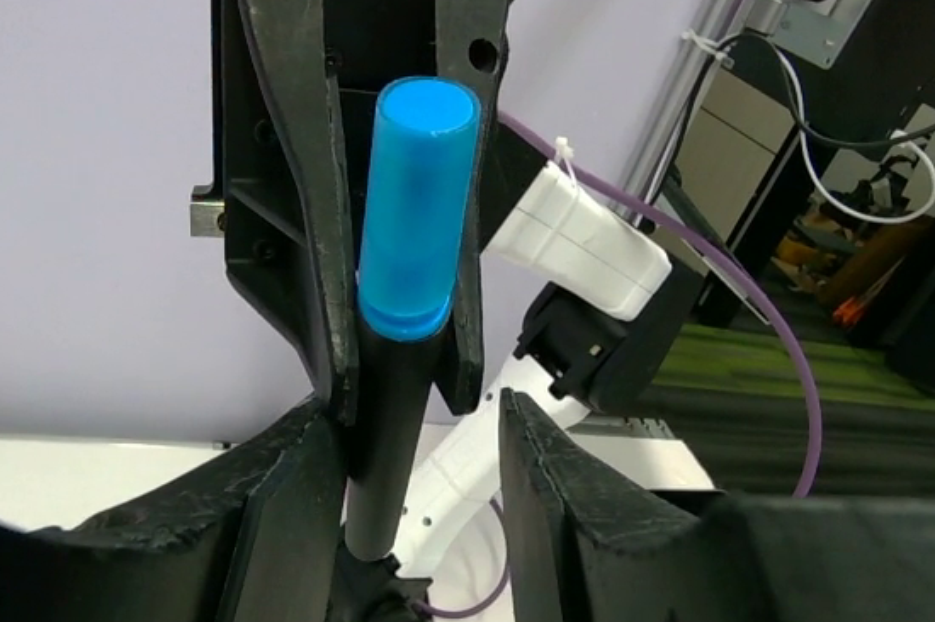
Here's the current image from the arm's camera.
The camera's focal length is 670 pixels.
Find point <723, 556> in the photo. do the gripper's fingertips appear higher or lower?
Higher.

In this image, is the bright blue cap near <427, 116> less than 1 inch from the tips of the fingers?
No.

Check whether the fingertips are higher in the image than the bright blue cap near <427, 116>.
No.

